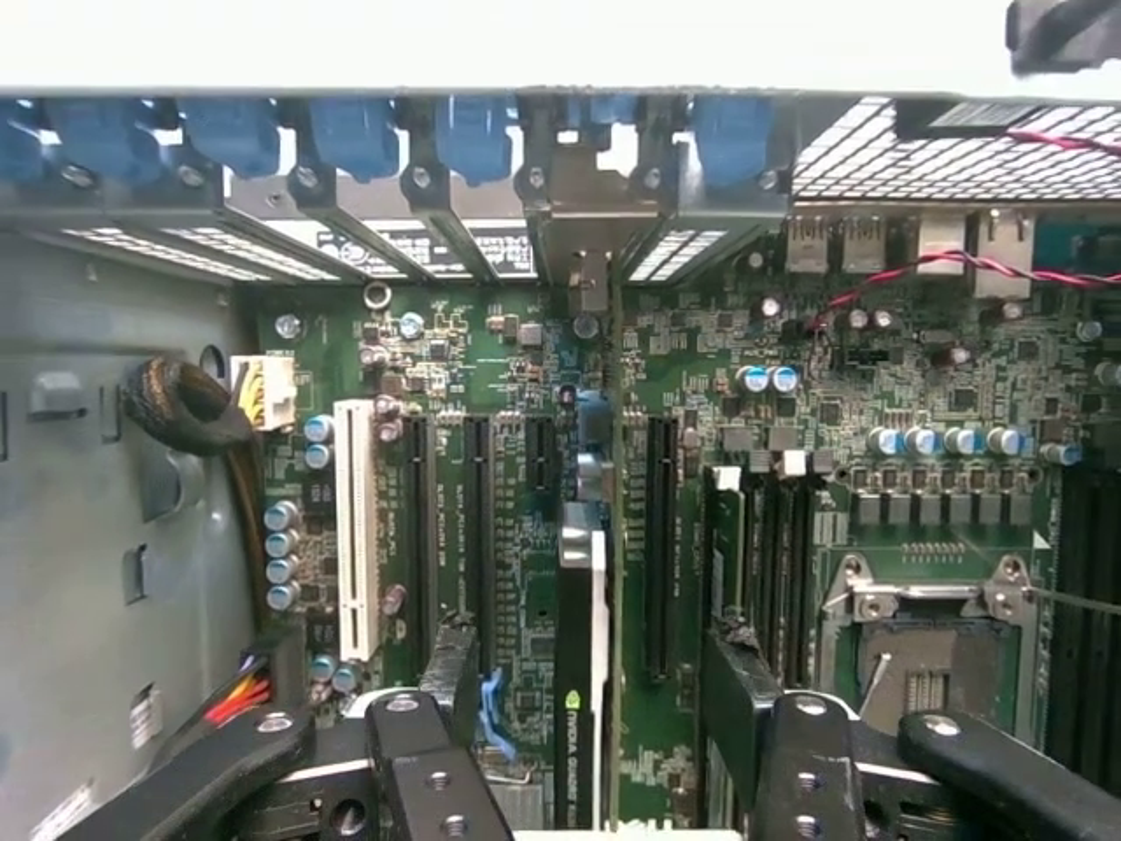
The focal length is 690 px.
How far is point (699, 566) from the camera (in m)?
0.238
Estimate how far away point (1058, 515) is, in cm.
23.7
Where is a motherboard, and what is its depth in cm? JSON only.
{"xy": [818, 472], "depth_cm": 21.7}
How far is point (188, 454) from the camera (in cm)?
18.0
